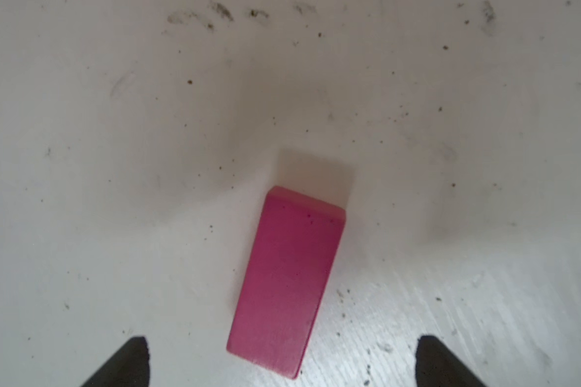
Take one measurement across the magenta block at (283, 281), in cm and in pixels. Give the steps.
Actual size ~ 2.9 cm
Opposite edges: (246, 270), (323, 294)
Size in the image = sqrt((323 - 246)**2 + (294 - 270)**2) = 81 px
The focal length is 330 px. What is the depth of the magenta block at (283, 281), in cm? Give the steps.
Distance = focal length * actual size / size in the image = 330 * 2.9 / 81 = 11.8 cm
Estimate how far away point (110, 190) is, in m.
0.145
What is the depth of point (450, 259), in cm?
12.4
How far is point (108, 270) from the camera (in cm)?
14.9
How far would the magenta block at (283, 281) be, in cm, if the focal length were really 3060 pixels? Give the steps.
Distance = focal length * actual size / size in the image = 3060 * 2.9 / 81 = 109.6 cm
